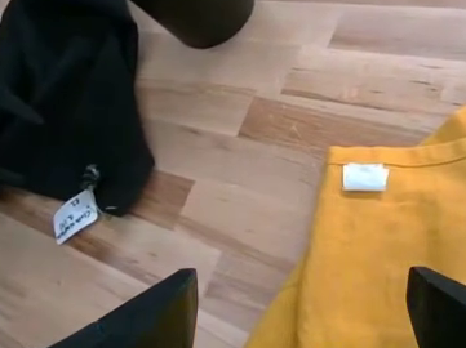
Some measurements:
**displacement to the black cloth seen at (66, 53), fingertip origin, gripper axes
In inches, please. Return JSON. Positive means right and down and forward.**
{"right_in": -8.3, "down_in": -2.4, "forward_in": 13.7}

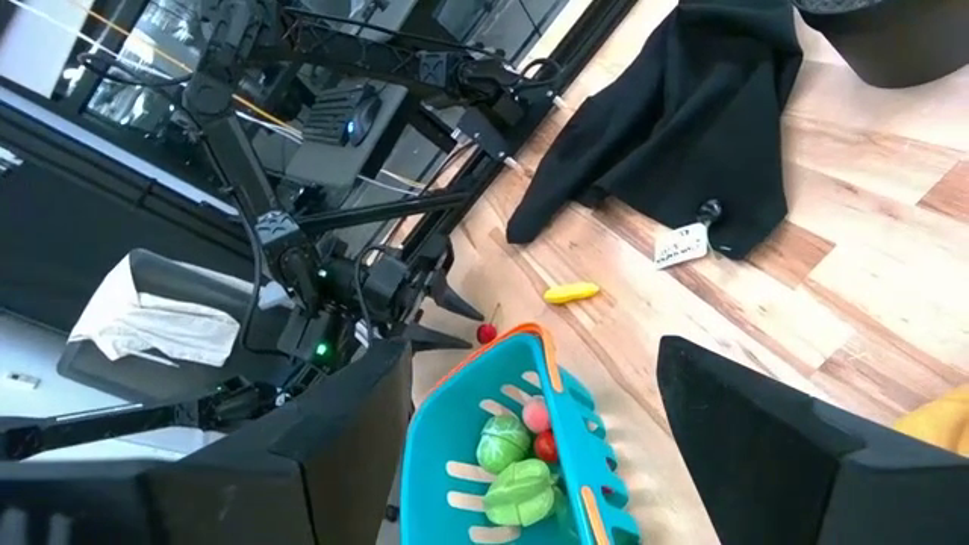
**displacement to the black cloth seen at (668, 144), fingertip origin, gripper axes
In inches, please. Return JSON. Positive means right and down and forward.**
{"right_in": 6.1, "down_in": -0.3, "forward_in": 15.2}

